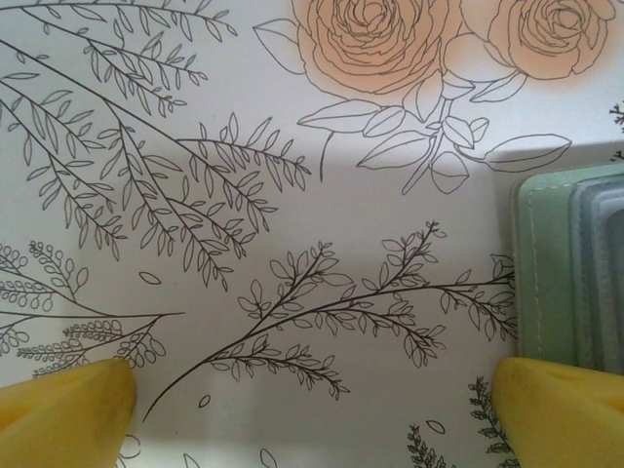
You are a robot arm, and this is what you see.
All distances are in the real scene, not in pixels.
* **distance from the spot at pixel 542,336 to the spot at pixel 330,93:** 8 cm
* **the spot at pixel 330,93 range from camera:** 9 cm
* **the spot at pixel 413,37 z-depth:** 9 cm
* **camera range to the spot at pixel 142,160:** 9 cm
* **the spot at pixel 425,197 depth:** 9 cm
